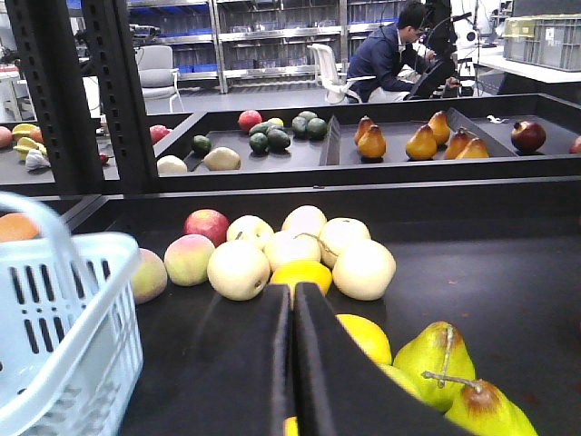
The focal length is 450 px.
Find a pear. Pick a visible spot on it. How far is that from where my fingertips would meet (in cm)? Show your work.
Where the fingertips would meet: pixel (289, 317), depth ≈ 12.0 cm
Pear: pixel (420, 147), depth ≈ 112.8 cm
Forward = object depth − fingertip depth = 112.8 − 12.0 = 100.8 cm
Right of the fingertips ≈ 32.9 cm
Down from the fingertips ≈ -17.5 cm
Straight-line distance = √(forward² + right² + down²) = √(100.8² + 32.9² + (-17.5)²) = 107.5 cm
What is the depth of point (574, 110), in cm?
128.4
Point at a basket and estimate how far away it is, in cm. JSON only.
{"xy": [71, 358], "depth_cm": 31.8}
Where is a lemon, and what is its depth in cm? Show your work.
Pixel: (368, 335)
Edges: (351, 314), (390, 363)
Apparent size = √((390 − 351)² + (363 − 314)²) = 63 px
True size ≈ 6.1 cm
Distance from the camera = focal length × true size / apparent size = 450 × 6.1 / 63 = 43.6 cm
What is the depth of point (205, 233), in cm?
72.6
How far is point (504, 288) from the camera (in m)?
0.611
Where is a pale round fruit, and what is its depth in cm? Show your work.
Pixel: (364, 270)
Edges: (350, 296), (377, 243)
Apparent size = √((377 − 350)² + (296 − 243)²) = 59 px
True size ≈ 7.9 cm
Distance from the camera = focal length × true size / apparent size = 450 × 7.9 / 59 = 60.3 cm
